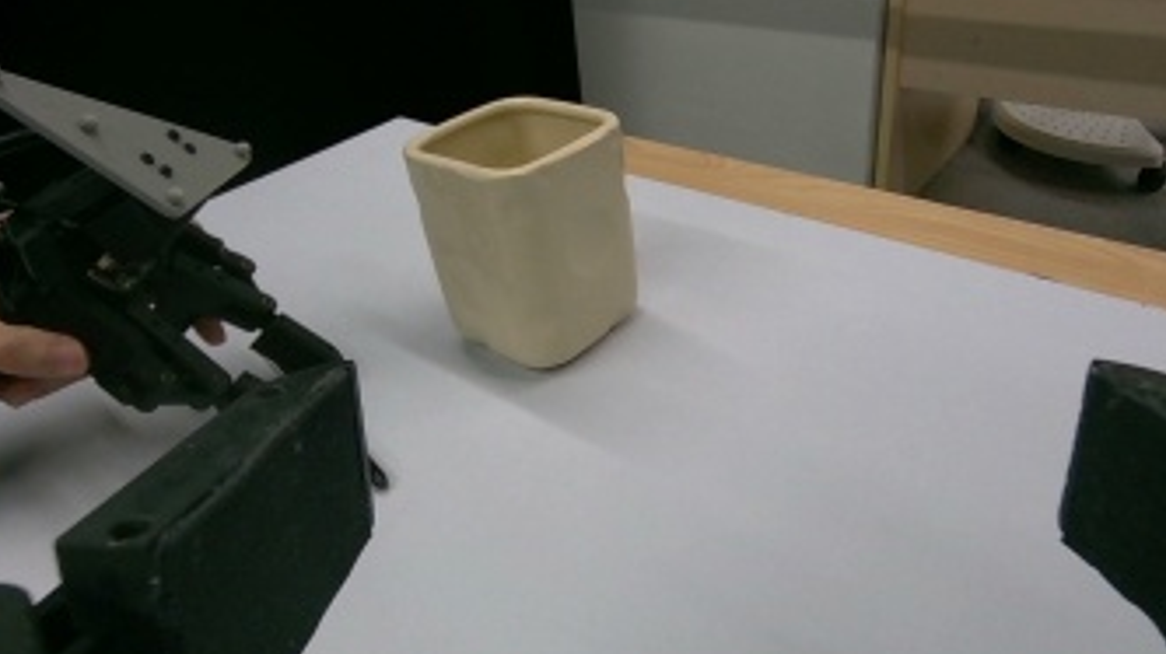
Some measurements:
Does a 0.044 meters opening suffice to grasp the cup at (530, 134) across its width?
no
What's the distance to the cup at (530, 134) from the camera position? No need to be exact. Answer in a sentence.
The depth is 0.38 meters.
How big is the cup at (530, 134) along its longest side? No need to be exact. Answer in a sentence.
My estimate is 0.13 meters.
